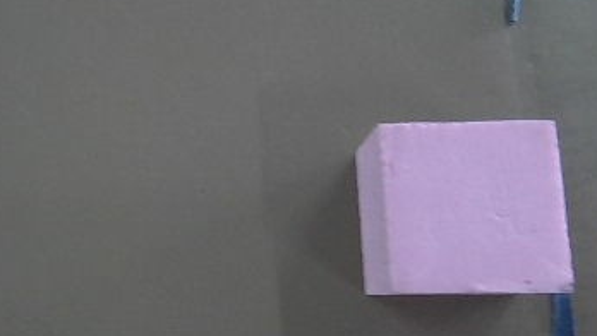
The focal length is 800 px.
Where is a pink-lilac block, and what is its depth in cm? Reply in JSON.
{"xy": [460, 199], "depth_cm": 29.4}
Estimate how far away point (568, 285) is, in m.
0.287
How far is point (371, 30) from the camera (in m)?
0.368
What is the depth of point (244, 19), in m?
0.372
